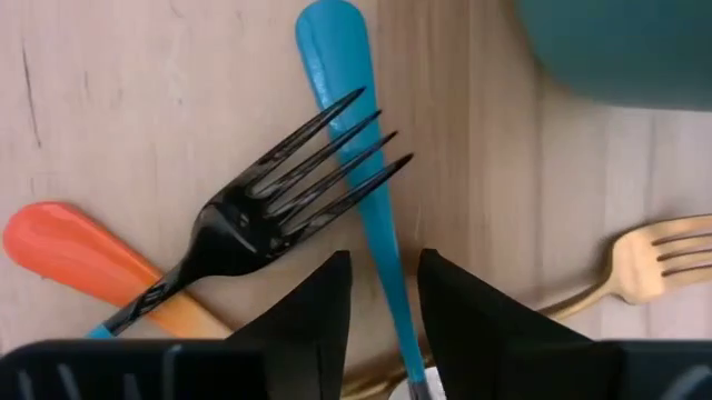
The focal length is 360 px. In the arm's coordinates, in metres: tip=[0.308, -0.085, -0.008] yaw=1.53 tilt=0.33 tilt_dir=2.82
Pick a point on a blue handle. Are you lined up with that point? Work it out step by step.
Blue handle: at (389, 277)
Where the gripper would land: (388, 263)
Gap right in the picture ≈ 0.000 m
Gap up in the picture ≈ -0.003 m
Picture right, in the arm's axes = (cos(yaw), sin(yaw)) = (cos(1.53), sin(1.53)) = (0.041, 0.999)
Picture up, in the arm's axes = (-sin(yaw), cos(yaw)) = (-0.999, 0.041)
Move = gap right · picture right + gap up · picture up = 0.000 · (0.041, 0.999) + (-0.003) · (-0.999, 0.041) = (0.003, 0.000) m
New position = tip + move = (0.308, -0.085) + (0.003, 0.000) = (0.311, -0.085) m
Length of the move = √(0.003² + 0.000²) = 0.003 m
Lined up (within 0.02 m)? 0.003 < 0.02, so yes
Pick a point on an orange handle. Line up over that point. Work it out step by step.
Orange handle: at (67, 261)
Where the gripper would land: (388, 263)
Gap right in the picture ≈ -0.090 m
Gap up in the picture ≈ 0.002 m
Picture right, in the arm's axes = (cos(yaw), sin(yaw)) = (cos(1.53), sin(1.53)) = (0.041, 0.999)
Picture up, in the arm's axes = (-sin(yaw), cos(yaw)) = (-0.999, 0.041)
Move = gap right · picture right + gap up · picture up = -0.090 · (0.041, 0.999) + 0.002 · (-0.999, 0.041) = (-0.006, -0.090) m
New position = tip + move = (0.308, -0.085) + (-0.006, -0.090) = (0.302, -0.175) m
Length of the move = √((-0.006)² + (-0.090)²) = 0.090 m
Lined up to begin with (within 0.02 m)? 0.090 ≥ 0.02, so no
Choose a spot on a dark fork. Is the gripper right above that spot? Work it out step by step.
Dark fork: at (231, 231)
Where the gripper would land: (388, 263)
Gap right in the picture ≈ -0.045 m
Gap up in the picture ≈ 0.011 m
Picture right, in the arm's axes = (cos(yaw), sin(yaw)) = (cos(1.53), sin(1.53)) = (0.041, 0.999)
Picture up, in the arm's axes = (-sin(yaw), cos(yaw)) = (-0.999, 0.041)
Move = gap right · picture right + gap up · picture up = -0.045 · (0.041, 0.999) + 0.011 · (-0.999, 0.041) = (-0.013, -0.045) m
New position = tip + move = (0.308, -0.085) + (-0.013, -0.045) = (0.295, -0.130) m
Length of the move = √((-0.013)² + (-0.045)²) = 0.047 m
Lined up (within 0.02 m)? 0.047 ≥ 0.02, so no
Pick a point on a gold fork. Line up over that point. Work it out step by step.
Gold fork: at (656, 261)
Where the gripper would land: (388, 263)
Gap right in the picture ≈ 0.088 m
Gap up in the picture ≈ 0.000 m
Picture right, in the arm's axes = (cos(yaw), sin(yaw)) = (cos(1.53), sin(1.53)) = (0.041, 0.999)
Picture up, in the arm's axes = (-sin(yaw), cos(yaw)) = (-0.999, 0.041)
Move = gap right · picture right + gap up · picture up = 0.088 · (0.041, 0.999) + 0.000 · (-0.999, 0.041) = (0.004, 0.088) m
New position = tip + move = (0.308, -0.085) + (0.004, 0.088) = (0.312, 0.003) m
Length of the move = √(0.004² + 0.088²) = 0.088 m
Lined up to begin with (within 0.02 m)? 0.088 ≥ 0.02, so no
